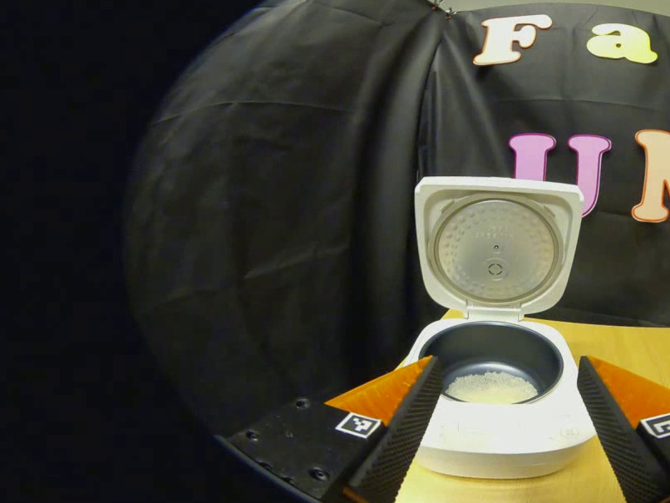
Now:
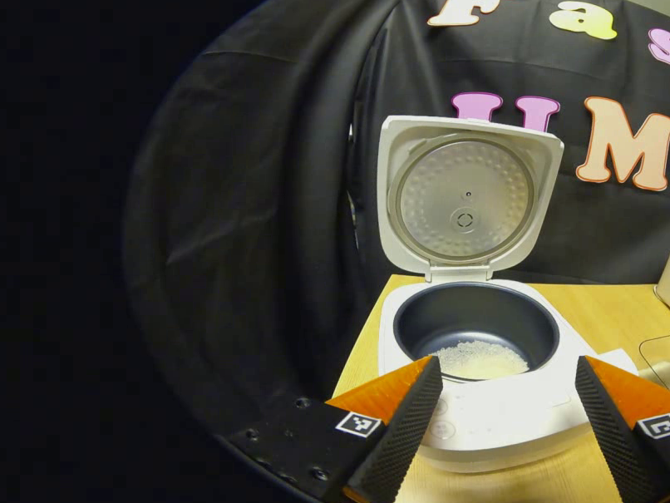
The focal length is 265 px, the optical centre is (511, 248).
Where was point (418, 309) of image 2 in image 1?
[445, 342]
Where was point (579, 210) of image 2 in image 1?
[638, 251]
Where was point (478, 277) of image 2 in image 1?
[509, 317]
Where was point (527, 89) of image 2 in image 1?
[577, 127]
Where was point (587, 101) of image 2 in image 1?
[638, 134]
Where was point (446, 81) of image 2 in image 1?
[501, 122]
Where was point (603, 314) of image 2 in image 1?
[646, 358]
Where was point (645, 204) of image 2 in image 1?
out of view
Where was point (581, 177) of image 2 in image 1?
[637, 218]
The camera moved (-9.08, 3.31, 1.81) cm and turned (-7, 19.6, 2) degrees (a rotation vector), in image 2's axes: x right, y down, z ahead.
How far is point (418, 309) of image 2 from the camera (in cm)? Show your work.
Match in image 1: (445, 342)
Lens distortion: too large to triangulate
Depth by eye ≈ 31.7 cm
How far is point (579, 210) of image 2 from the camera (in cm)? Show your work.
Match in image 1: (638, 251)
Lens distortion: too large to triangulate
Depth by eye ≈ 74.0 cm
